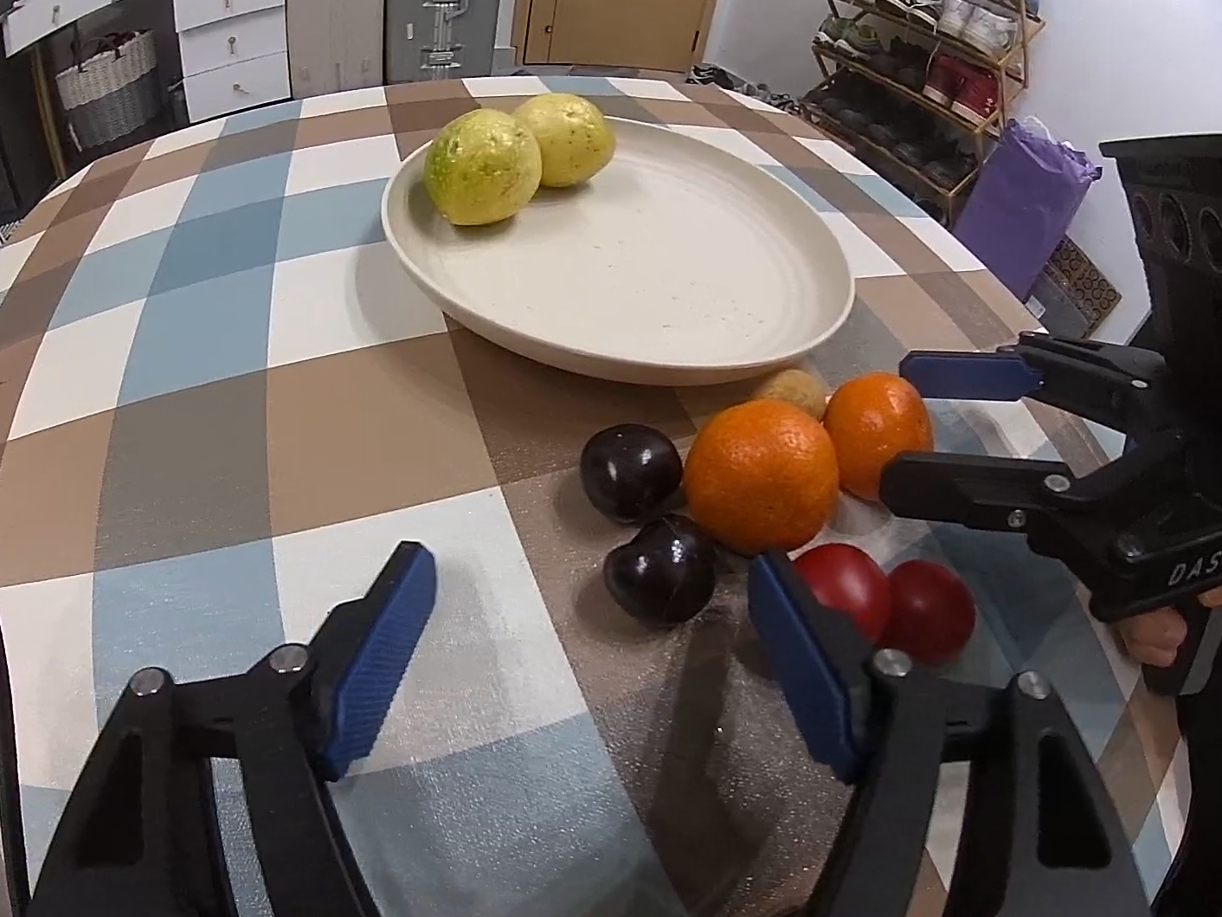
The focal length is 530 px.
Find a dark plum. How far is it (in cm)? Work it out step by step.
Pixel: (632, 465)
Opposite edges: (596, 507), (661, 432)
Apparent size = √((661 - 596)² + (507 - 432)²) = 99 px
Actual size ≈ 2.5 cm
Distance = focal length · actual size / apparent size = 530 · 2.5 / 99 = 13.4 cm
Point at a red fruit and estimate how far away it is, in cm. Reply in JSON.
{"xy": [844, 578], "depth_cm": 10.9}
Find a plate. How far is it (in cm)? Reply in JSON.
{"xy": [684, 266], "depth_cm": 22.1}
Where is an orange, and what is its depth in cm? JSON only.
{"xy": [762, 465], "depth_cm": 11.8}
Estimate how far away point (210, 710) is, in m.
0.057
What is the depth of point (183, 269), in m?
0.182
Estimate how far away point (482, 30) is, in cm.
130.0
